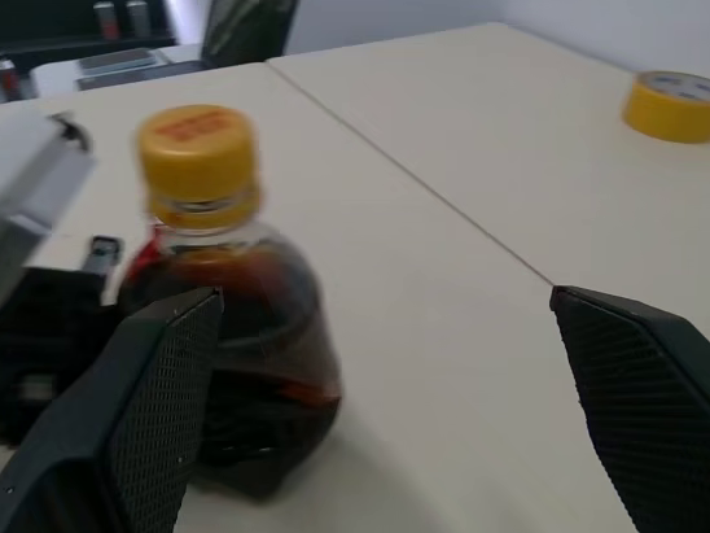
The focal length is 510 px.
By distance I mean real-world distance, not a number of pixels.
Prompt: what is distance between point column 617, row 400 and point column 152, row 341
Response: About 7 centimetres

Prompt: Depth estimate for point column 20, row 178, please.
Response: About 12 centimetres

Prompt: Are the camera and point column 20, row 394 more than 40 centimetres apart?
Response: No

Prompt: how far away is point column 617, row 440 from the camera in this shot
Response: About 8 centimetres

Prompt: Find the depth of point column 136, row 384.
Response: About 6 centimetres

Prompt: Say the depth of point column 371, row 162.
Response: About 46 centimetres

